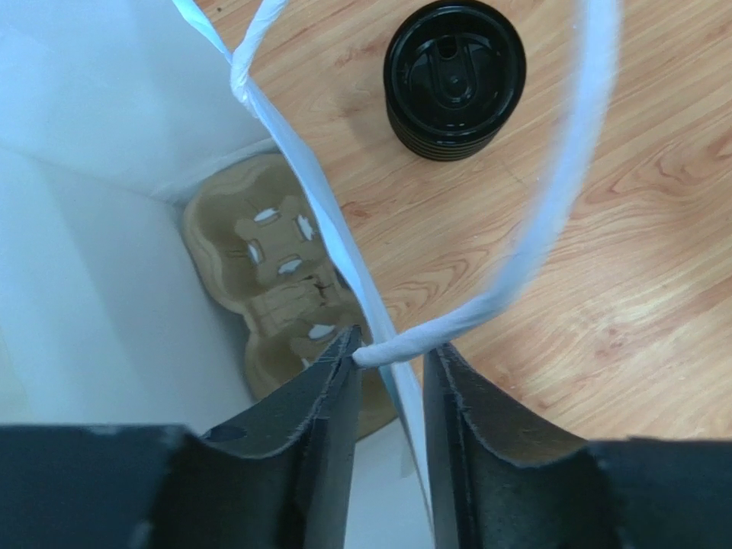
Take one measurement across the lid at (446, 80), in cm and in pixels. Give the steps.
True size ≈ 9.0 cm
Opposite edges: (384, 80), (524, 80)
Size in pixels = 524 − 384 = 140 px
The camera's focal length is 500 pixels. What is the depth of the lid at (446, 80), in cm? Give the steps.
Depth = focal length × true size / size in pixels = 500 × 9.0 / 140 = 32.1 cm
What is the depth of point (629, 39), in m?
0.384
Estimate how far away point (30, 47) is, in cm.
19.2
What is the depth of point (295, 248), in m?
0.397
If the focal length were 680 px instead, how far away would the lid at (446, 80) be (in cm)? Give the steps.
Depth = focal length × true size / size in pixels = 680 × 9.0 / 140 = 43.7 cm
